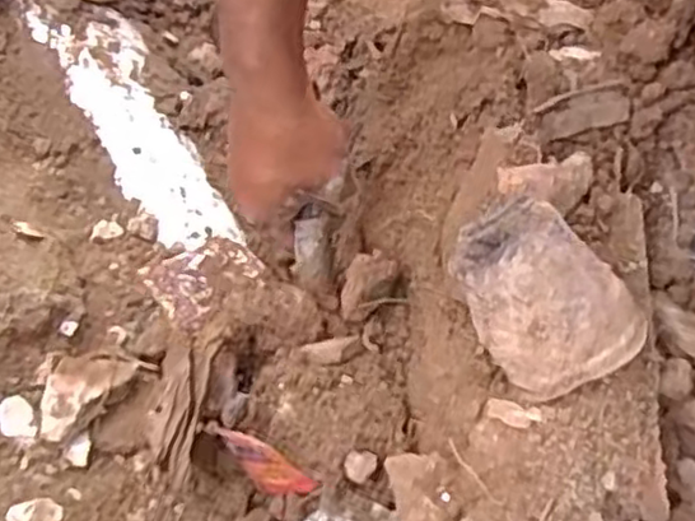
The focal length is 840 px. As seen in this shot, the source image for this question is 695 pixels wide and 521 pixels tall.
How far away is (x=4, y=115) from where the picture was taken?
717mm

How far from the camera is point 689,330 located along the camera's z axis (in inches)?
18.81

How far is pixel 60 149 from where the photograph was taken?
0.716m

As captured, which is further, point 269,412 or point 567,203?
point 269,412

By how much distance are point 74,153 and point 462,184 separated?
14.80 inches

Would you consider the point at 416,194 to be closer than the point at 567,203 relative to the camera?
No

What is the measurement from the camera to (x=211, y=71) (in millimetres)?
812

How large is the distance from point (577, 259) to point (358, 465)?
16.4cm

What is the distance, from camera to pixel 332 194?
1.696 feet

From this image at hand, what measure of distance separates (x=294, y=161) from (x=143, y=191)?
0.254 metres

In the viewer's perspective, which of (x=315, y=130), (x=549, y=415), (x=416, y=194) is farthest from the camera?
(x=416, y=194)

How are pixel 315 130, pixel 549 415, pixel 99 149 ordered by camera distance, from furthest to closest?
1. pixel 99 149
2. pixel 315 130
3. pixel 549 415

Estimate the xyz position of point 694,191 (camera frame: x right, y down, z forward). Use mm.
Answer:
(199, -42, 506)

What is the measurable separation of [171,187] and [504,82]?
308mm

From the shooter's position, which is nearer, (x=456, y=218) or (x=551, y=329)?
(x=551, y=329)

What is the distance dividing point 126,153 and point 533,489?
448 mm

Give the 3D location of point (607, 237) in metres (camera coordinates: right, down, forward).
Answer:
(0.142, -0.015, 0.482)

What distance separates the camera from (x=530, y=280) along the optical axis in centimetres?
44.0

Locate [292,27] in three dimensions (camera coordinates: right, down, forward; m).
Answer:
(-0.031, -0.132, 0.465)

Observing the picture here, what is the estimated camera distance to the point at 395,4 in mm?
714

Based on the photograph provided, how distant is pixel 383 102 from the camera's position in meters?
0.637

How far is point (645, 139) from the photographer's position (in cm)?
51.3

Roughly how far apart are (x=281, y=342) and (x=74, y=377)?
134 mm
